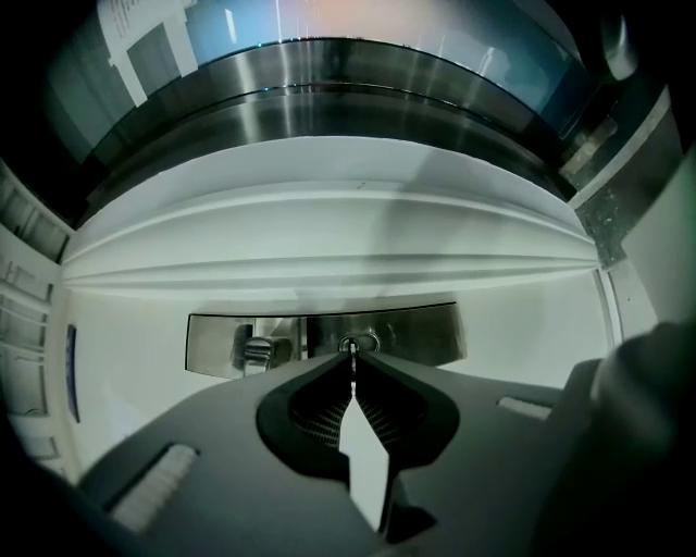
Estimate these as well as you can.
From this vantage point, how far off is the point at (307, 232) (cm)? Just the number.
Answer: 15.7
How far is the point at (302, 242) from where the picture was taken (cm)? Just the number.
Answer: 15.6
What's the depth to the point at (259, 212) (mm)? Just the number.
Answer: 157
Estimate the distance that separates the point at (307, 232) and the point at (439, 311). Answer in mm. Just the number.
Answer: 170
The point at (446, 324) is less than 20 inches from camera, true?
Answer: Yep.
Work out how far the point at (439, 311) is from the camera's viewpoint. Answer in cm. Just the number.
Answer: 17.3
